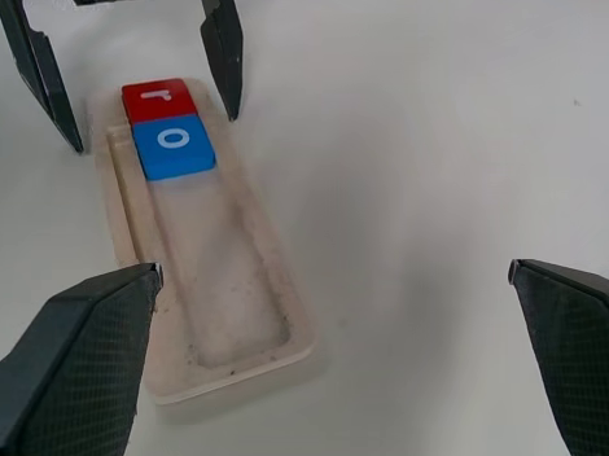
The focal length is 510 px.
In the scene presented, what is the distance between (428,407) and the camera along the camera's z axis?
0.587 feet

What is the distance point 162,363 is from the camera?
0.186m

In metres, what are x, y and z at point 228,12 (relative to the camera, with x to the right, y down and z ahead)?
(-0.038, -0.110, 0.263)

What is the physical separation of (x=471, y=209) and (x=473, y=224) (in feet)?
0.034

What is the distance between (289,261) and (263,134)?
8.1cm

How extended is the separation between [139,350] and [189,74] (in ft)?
0.770

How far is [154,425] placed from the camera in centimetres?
17.1

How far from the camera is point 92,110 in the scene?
0.268 m

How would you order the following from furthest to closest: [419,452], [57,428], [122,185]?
[122,185], [419,452], [57,428]

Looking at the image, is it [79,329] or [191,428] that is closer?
[79,329]

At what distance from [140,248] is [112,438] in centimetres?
15.0

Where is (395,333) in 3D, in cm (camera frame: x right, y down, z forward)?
(3.6, 4.1, 19.9)

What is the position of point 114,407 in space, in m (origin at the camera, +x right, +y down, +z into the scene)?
(-0.029, 0.028, 0.078)

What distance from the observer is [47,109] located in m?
0.234

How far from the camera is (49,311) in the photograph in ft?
0.236

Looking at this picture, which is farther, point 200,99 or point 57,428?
point 200,99

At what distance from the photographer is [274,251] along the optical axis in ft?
0.724

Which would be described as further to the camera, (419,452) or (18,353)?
(419,452)

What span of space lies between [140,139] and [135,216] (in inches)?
1.70

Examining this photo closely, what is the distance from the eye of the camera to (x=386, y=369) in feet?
0.620

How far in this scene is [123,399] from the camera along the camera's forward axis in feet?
0.269

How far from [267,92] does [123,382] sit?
232 mm

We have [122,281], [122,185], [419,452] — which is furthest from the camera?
[122,185]
